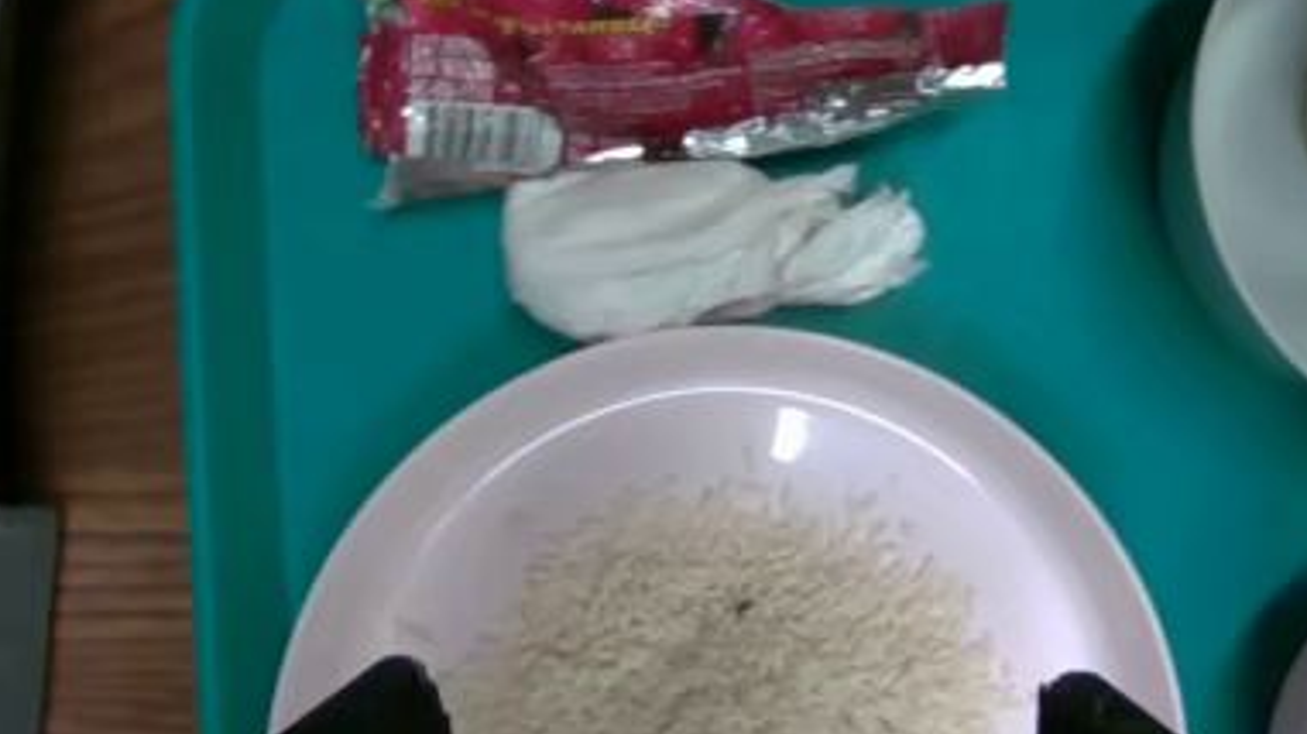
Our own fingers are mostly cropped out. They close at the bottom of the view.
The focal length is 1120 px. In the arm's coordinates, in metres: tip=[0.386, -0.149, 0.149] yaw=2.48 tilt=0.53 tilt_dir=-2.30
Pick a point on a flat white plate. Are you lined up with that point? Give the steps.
Flat white plate: at (728, 403)
Going straight down, the gripper lands at: (711, 532)
Offset right in the picture ≈ 0.003 m
Offset up in the picture ≈ 0.027 m
Picture right, in the arm's axes = (cos(yaw), sin(yaw)) = (cos(2.48), sin(2.48)) = (-0.789, 0.614)
Picture up, in the arm's axes = (-sin(yaw), cos(yaw)) = (-0.614, -0.789)
Move = offset right × picture right + offset up × picture up = 0.003 × (-0.789, 0.614) + 0.027 × (-0.614, -0.789) = (-0.019, -0.019) m
New position = tip + move = (0.386, -0.149) + (-0.019, -0.019) = (0.367, -0.168) m
Length of the move = √((-0.019)² + (-0.019)²) = 0.027 m
Lined up (within 0.02 m)? 0.027 ≥ 0.02, so no
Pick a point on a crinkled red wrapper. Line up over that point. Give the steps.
Crinkled red wrapper: at (639, 49)
Going straight down, the gripper lands at: (711, 532)
Offset right in the picture ≈ -0.015 m
Offset up in the picture ≈ 0.096 m
Picture right, in the arm's axes = (cos(yaw), sin(yaw)) = (cos(2.48), sin(2.48)) = (-0.789, 0.614)
Picture up, in the arm's axes = (-sin(yaw), cos(yaw)) = (-0.614, -0.789)
Move = offset right × picture right + offset up × picture up = -0.015 × (-0.789, 0.614) + 0.096 × (-0.614, -0.789) = (-0.047, -0.085) m
New position = tip + move = (0.386, -0.149) + (-0.047, -0.085) = (0.339, -0.234) m
Length of the move = √((-0.047)² + (-0.085)²) = 0.097 m
Lined up before moving (within 0.02 m)? 0.097 ≥ 0.02, so no
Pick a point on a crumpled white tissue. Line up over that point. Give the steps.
Crumpled white tissue: at (708, 248)
Going straight down, the gripper lands at: (711, 532)
Offset right in the picture ≈ -0.002 m
Offset up in the picture ≈ 0.058 m
Picture right, in the arm's axes = (cos(yaw), sin(yaw)) = (cos(2.48), sin(2.48)) = (-0.789, 0.614)
Picture up, in the arm's axes = (-sin(yaw), cos(yaw)) = (-0.614, -0.789)
Move = offset right × picture right + offset up × picture up = -0.002 × (-0.789, 0.614) + 0.058 × (-0.614, -0.789) = (-0.034, -0.047) m
New position = tip + move = (0.386, -0.149) + (-0.034, -0.047) = (0.352, -0.196) m
Length of the move = √((-0.034)² + (-0.047)²) = 0.058 m
Lined up before moving (within 0.02 m)? 0.058 ≥ 0.02, so no
